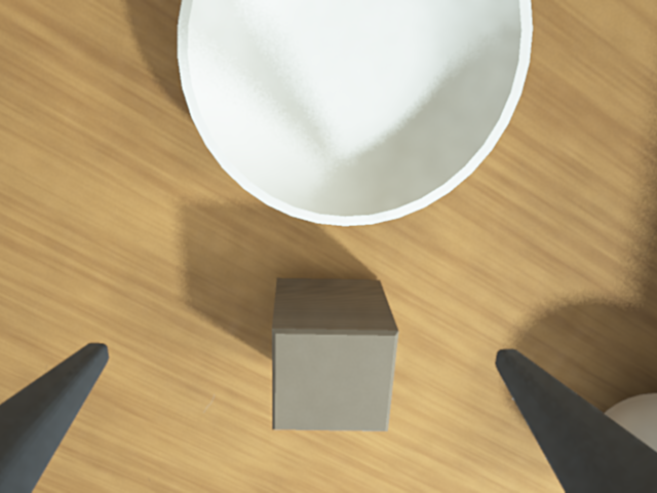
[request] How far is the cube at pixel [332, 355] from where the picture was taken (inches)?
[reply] roughly 6.3 inches
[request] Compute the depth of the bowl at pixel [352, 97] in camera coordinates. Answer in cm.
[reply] roughly 16.8 centimetres
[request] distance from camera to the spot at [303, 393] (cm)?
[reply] roughly 16.6 centimetres
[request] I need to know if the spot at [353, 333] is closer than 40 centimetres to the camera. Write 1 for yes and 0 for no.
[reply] 1
